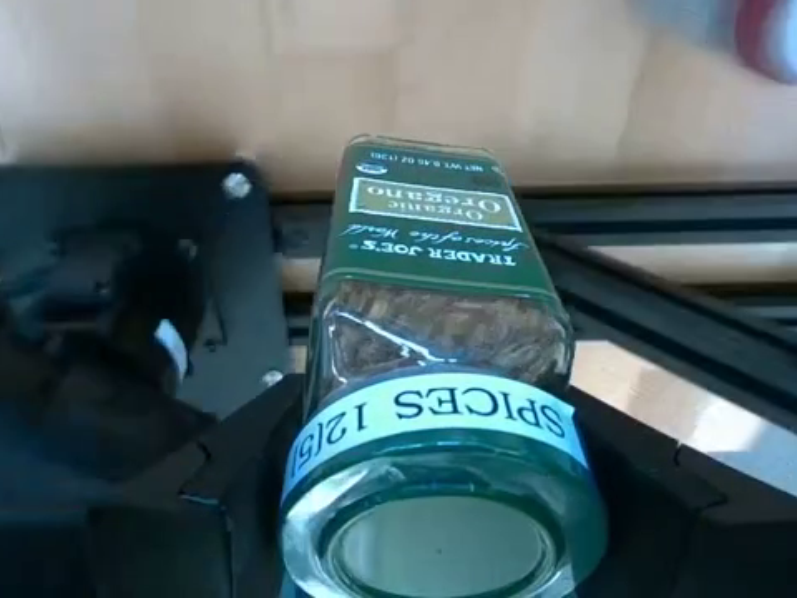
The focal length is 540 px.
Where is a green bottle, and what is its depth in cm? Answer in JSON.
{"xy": [440, 500], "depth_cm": 7.0}
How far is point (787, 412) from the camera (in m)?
0.151
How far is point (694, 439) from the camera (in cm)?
34.2
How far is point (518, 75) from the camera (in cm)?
20.9
